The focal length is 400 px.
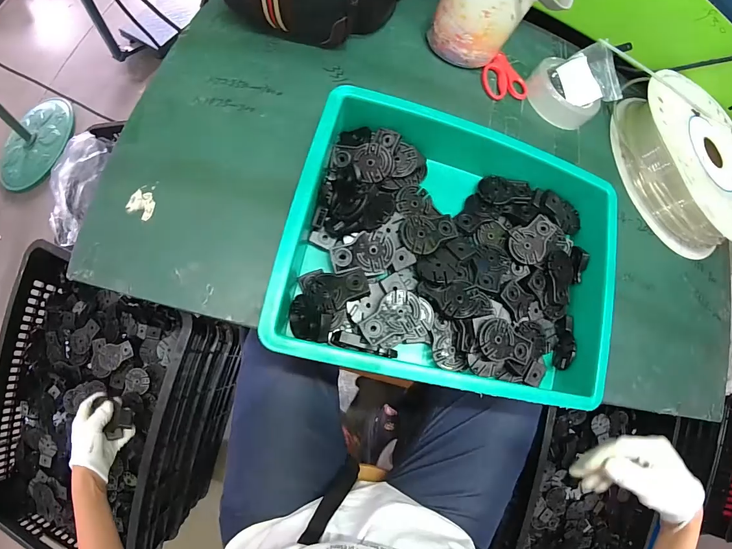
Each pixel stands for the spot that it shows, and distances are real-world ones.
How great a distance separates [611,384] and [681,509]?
214 millimetres

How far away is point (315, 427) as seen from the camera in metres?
0.466

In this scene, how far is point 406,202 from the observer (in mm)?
416

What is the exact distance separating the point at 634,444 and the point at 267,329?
0.345 meters

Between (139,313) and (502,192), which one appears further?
(139,313)

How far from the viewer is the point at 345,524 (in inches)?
15.08

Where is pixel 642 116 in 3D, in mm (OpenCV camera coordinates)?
(421, -265, 482)

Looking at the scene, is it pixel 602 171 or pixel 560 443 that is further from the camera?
pixel 560 443

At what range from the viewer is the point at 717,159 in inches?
16.74

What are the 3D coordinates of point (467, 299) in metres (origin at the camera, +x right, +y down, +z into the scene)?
(0.100, 0.023, 0.386)

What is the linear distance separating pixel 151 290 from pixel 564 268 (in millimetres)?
451

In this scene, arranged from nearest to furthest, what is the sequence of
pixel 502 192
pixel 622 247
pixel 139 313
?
pixel 502 192 < pixel 622 247 < pixel 139 313

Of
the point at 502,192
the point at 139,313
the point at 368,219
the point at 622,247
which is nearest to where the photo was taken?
the point at 368,219

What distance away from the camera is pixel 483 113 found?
0.483 meters

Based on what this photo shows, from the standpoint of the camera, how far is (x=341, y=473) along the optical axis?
1.558 feet

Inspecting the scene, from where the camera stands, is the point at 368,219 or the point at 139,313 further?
the point at 139,313

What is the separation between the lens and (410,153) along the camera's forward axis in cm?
41.6

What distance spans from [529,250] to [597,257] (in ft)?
0.272

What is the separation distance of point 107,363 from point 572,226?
0.688 metres

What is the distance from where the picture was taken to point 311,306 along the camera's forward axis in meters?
0.375

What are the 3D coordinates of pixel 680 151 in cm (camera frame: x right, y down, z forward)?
(42.3, -18.8, 40.6)

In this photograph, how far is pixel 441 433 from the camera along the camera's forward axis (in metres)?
0.493

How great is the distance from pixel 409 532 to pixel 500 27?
606 mm
